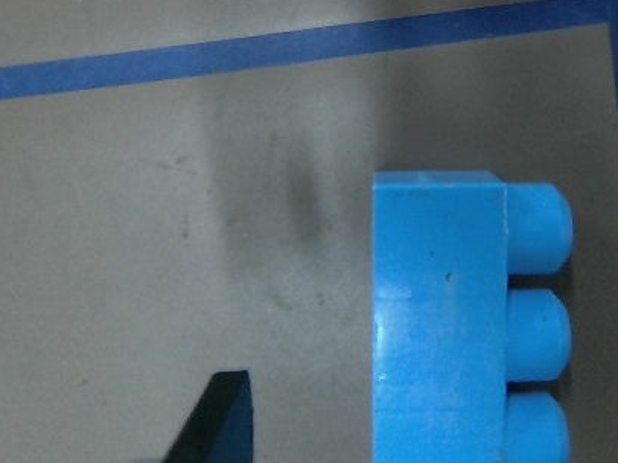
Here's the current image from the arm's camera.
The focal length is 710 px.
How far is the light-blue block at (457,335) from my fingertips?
Approximately 3.6 cm.
